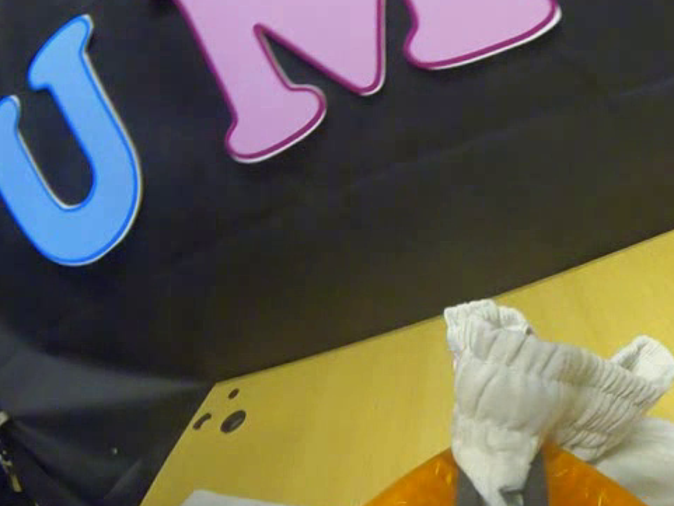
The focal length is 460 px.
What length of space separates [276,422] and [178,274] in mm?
271

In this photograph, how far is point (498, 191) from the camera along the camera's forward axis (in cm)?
46.9

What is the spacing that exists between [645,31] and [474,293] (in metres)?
0.416

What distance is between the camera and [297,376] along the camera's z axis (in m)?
0.700

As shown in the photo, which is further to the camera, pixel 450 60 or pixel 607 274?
pixel 607 274

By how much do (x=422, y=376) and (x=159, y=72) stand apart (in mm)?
508

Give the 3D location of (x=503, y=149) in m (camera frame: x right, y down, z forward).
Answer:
(0.170, -0.126, 0.438)

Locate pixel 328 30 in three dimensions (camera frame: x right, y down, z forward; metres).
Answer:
(-0.025, -0.245, 0.398)

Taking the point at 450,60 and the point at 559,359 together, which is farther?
the point at 450,60

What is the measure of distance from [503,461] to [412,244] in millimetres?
427

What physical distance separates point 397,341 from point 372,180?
0.883 feet

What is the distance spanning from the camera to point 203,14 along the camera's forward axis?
1.341 ft

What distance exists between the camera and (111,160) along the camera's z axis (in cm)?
51.7

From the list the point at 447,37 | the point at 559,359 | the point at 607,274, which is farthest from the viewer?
the point at 607,274

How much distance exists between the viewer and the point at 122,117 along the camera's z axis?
486 mm

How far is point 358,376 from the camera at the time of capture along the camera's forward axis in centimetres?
60.1

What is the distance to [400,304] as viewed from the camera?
0.590 meters

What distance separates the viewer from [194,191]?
52.9cm

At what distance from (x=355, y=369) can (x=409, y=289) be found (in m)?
0.158

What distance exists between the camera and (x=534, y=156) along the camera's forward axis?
43.5 cm

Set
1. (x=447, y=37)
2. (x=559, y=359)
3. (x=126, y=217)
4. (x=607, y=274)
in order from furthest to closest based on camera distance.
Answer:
(x=126, y=217), (x=607, y=274), (x=447, y=37), (x=559, y=359)

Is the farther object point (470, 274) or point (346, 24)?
point (470, 274)

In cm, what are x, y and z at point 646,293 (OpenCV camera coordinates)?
(32.8, 5.2, 39.9)
